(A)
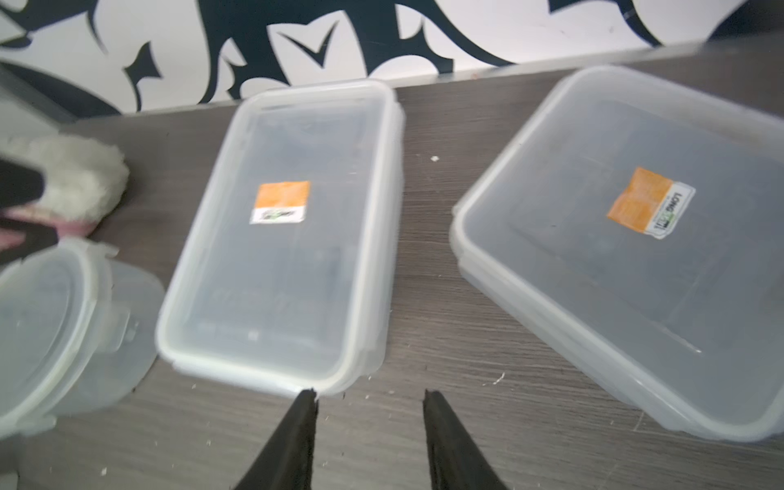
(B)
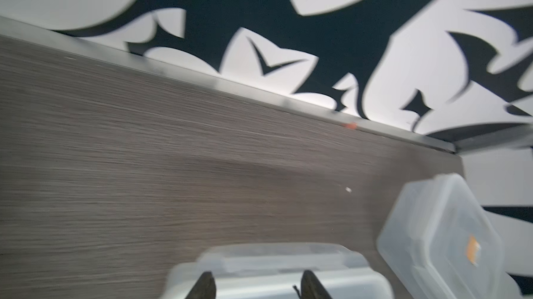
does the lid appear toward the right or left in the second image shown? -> right
